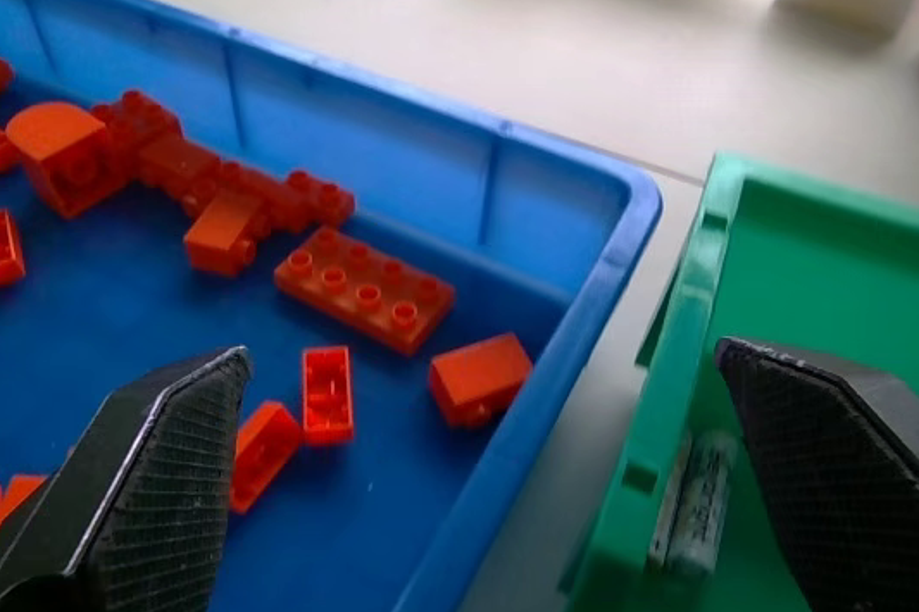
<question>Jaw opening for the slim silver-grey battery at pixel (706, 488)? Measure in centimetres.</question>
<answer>1.3 cm</answer>
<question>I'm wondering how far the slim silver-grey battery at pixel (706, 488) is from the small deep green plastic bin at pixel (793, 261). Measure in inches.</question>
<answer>2.8 in</answer>
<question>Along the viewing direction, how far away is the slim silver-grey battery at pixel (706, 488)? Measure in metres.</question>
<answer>0.199 m</answer>
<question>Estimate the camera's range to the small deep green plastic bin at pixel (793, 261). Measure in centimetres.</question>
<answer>19.9 cm</answer>
